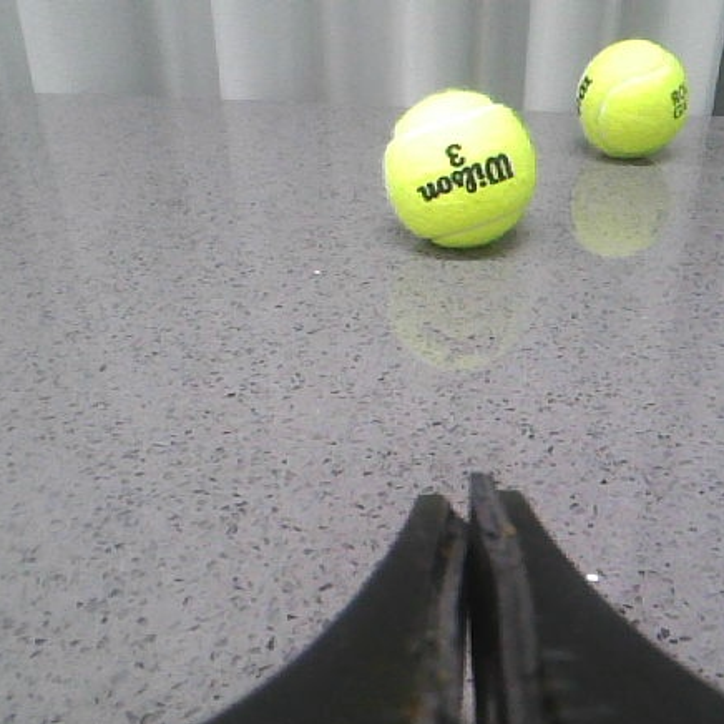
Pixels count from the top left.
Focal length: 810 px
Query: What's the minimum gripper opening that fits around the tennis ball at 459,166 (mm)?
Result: 66 mm
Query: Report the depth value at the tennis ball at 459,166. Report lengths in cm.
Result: 34.3 cm
